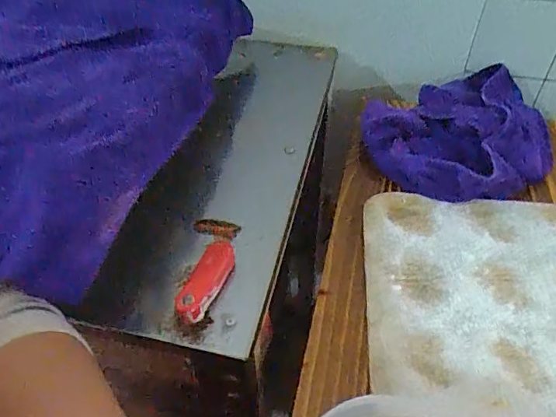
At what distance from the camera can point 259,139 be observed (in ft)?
3.441

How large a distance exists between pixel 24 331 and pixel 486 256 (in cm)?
39.4

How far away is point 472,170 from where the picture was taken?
1.630 feet

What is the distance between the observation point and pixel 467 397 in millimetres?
365

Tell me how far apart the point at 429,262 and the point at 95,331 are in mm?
298

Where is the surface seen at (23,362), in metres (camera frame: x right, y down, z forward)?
(-0.140, 0.085, 0.267)

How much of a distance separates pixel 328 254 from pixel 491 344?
160 millimetres

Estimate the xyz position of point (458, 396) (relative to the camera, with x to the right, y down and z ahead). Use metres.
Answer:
(0.137, 0.142, 0.367)

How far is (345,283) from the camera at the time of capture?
452 millimetres

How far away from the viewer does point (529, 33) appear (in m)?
0.619

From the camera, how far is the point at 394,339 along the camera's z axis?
1.310 feet

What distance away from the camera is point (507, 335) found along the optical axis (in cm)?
40.4

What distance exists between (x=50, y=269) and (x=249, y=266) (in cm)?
93.0

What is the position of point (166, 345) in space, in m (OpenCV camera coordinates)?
(-0.082, 0.100, 0.355)

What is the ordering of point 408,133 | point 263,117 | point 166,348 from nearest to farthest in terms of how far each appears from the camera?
point 166,348
point 408,133
point 263,117

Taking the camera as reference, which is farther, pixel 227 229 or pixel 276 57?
pixel 276 57

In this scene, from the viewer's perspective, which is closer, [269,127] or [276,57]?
[276,57]

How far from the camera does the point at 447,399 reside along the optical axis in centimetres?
36.4

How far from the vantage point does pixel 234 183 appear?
121.9 cm

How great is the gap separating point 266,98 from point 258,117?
8.2cm

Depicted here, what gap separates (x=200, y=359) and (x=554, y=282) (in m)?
0.325

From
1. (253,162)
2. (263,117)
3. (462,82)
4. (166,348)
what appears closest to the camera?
(166,348)
